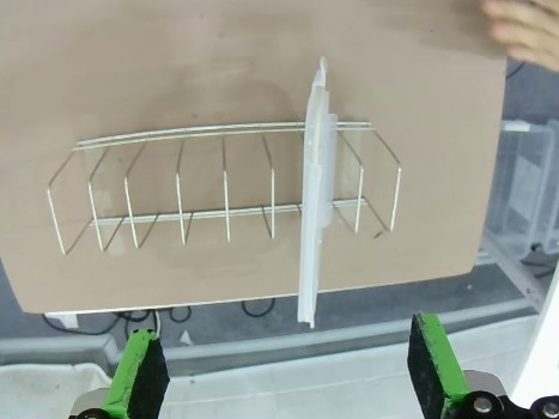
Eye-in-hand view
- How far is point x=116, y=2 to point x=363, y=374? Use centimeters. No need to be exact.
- ~157cm
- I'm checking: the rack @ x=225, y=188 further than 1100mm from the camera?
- no
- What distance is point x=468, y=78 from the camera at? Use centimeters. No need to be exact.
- ~42cm
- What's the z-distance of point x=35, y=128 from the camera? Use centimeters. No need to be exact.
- ~40cm
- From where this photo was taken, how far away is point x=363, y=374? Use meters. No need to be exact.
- ~1.60m
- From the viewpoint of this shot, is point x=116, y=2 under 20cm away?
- no
